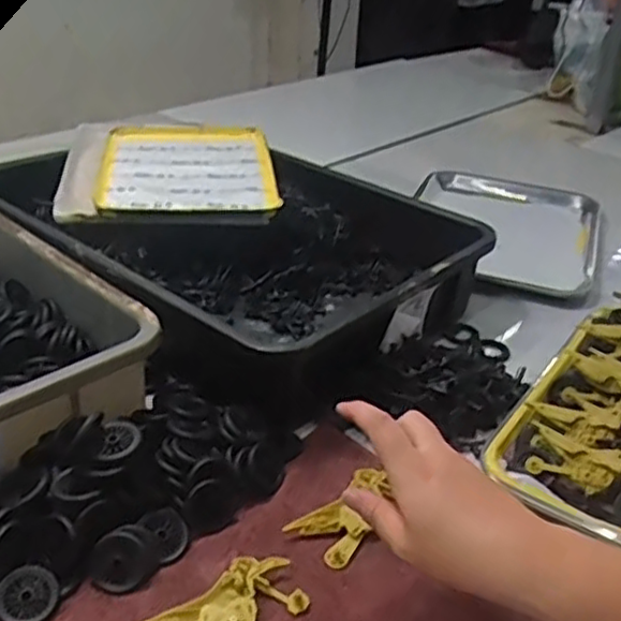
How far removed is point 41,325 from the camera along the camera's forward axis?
670 mm

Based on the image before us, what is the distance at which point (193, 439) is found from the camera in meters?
0.55

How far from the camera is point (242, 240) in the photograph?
0.85 metres

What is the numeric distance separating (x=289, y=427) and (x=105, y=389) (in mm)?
155

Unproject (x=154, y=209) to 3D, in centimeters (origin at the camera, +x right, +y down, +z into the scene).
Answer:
(-16.9, -11.0, 80.4)

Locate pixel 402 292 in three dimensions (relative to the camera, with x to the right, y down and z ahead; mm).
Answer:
(84, -17, 661)

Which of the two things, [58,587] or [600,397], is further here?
[600,397]

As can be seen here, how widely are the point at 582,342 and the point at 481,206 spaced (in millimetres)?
478

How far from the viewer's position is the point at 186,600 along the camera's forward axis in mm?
476

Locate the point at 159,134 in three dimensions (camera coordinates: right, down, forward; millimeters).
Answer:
(-203, -236, 995)

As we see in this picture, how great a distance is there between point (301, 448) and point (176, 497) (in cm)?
11.8

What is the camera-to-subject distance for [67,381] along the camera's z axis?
54.0 centimetres

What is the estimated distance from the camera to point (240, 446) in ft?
1.85

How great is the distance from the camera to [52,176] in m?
0.88

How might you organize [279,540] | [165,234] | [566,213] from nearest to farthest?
[279,540], [165,234], [566,213]

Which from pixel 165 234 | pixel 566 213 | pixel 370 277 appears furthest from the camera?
pixel 566 213

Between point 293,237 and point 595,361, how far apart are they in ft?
1.28

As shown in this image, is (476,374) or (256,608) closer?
(256,608)

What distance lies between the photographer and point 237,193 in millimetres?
850

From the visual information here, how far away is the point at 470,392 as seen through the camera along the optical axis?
628 millimetres

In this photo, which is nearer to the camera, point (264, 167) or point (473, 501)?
point (473, 501)

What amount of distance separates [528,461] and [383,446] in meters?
0.21

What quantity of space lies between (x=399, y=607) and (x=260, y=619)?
0.09m
